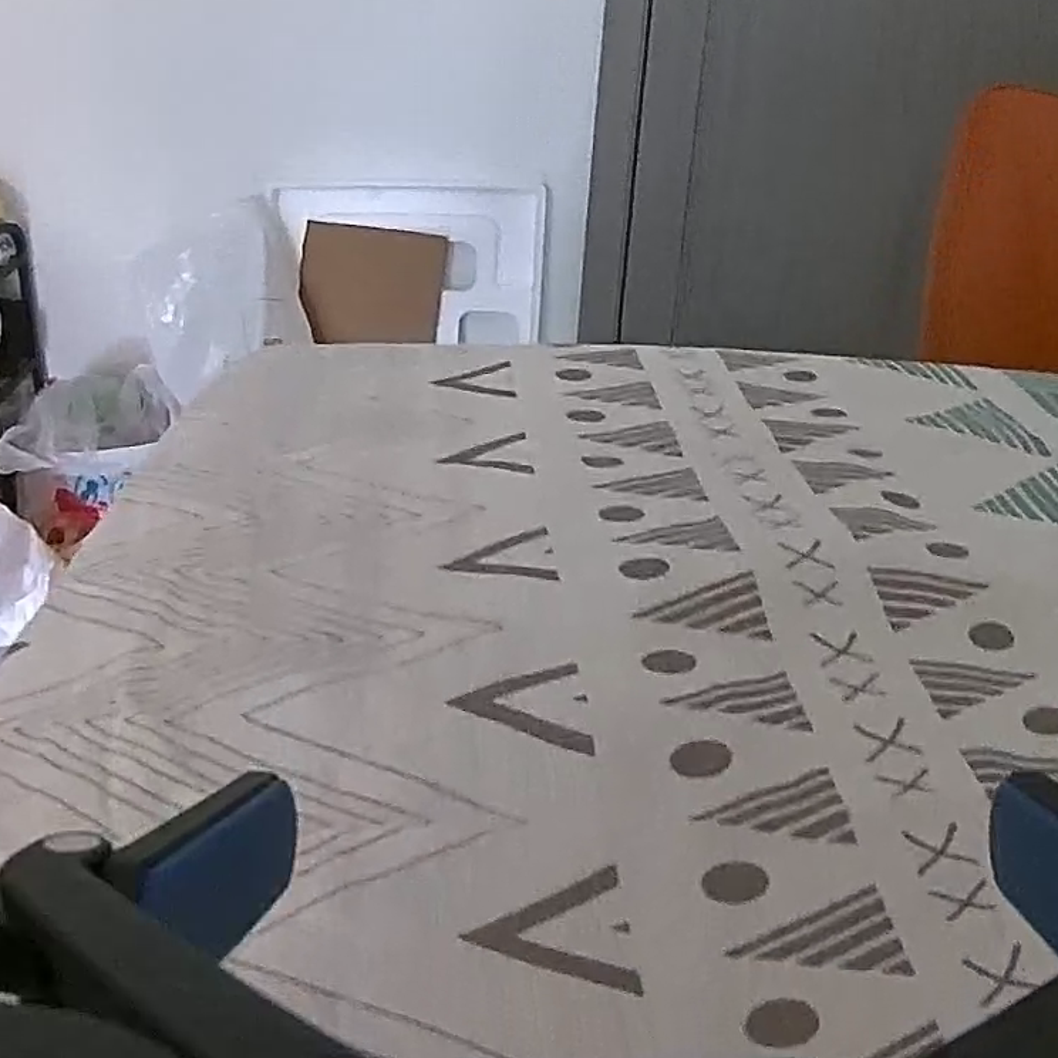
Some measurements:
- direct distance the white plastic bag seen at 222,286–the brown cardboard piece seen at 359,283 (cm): 24.5
